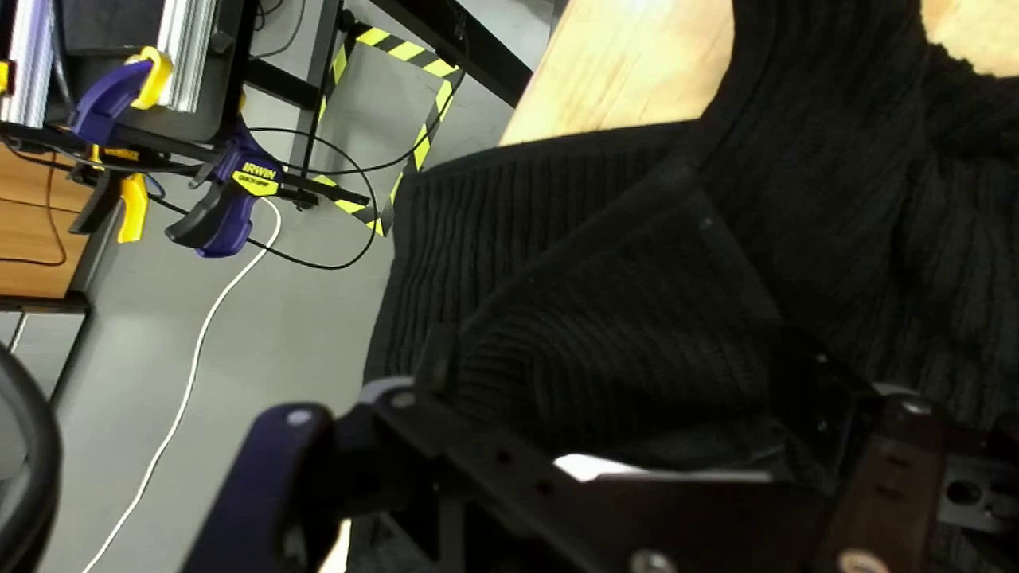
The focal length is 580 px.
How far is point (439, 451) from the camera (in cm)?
9.3
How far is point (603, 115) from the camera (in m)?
0.225
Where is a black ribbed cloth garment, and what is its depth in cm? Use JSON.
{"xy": [621, 251], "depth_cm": 17.8}
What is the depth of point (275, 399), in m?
1.735
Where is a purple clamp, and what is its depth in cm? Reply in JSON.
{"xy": [111, 94], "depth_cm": 44.0}
